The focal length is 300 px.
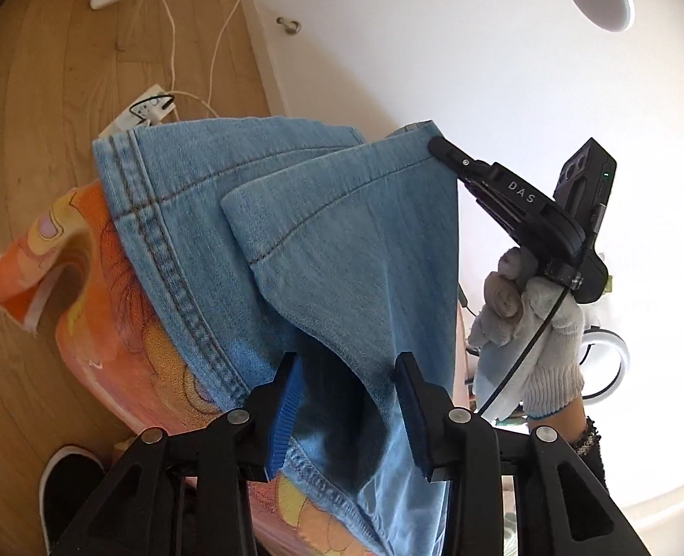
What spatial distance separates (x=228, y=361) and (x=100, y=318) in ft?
0.17

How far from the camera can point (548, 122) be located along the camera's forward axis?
0.46m

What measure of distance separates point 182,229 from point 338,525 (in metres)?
0.18

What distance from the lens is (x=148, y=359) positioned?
0.268 ft

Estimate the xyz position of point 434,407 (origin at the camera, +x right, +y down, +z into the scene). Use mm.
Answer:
(28, 40, 83)

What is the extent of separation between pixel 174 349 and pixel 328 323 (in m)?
0.06

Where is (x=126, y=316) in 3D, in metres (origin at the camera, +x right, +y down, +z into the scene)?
(-0.069, 0.012, 0.077)

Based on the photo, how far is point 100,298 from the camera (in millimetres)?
71

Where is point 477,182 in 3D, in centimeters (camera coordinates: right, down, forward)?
(10.0, -7.2, 19.8)

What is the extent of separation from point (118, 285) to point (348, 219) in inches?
4.52

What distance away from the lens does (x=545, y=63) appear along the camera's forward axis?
40.6 cm

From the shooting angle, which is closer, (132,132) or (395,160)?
(132,132)

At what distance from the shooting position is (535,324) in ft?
0.63

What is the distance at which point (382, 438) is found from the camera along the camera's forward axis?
0.14 meters

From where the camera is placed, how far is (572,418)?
18.3cm

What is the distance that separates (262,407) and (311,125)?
177mm

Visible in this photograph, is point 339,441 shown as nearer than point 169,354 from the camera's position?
No

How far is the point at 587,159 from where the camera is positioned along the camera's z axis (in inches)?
6.00

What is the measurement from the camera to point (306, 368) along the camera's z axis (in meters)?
0.14

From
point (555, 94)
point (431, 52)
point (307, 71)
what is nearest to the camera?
point (555, 94)

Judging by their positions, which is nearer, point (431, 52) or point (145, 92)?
point (145, 92)

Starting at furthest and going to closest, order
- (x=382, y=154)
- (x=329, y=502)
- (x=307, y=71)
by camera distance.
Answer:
(x=307, y=71) > (x=382, y=154) > (x=329, y=502)

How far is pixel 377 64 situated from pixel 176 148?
0.67 m
